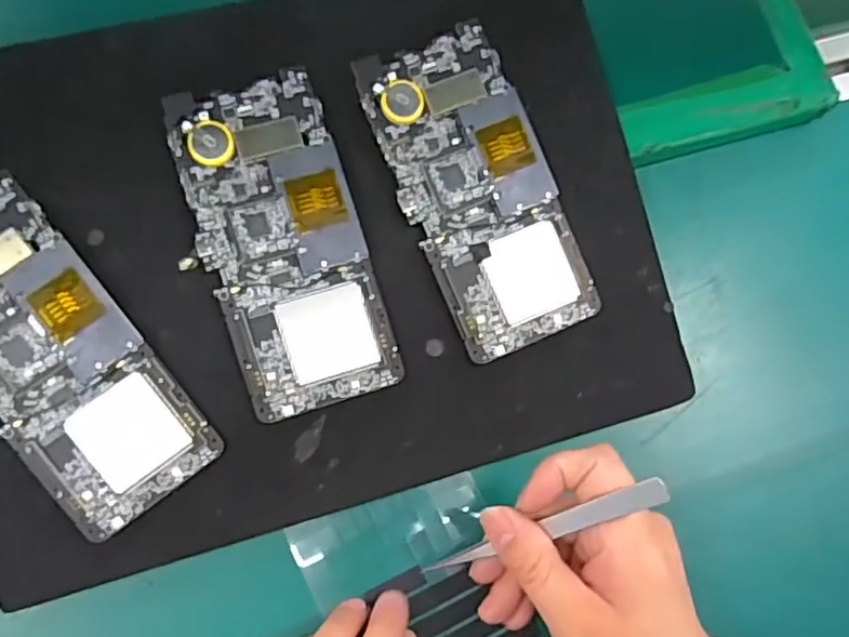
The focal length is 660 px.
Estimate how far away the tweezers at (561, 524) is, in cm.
29.0
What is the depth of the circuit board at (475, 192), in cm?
32.2
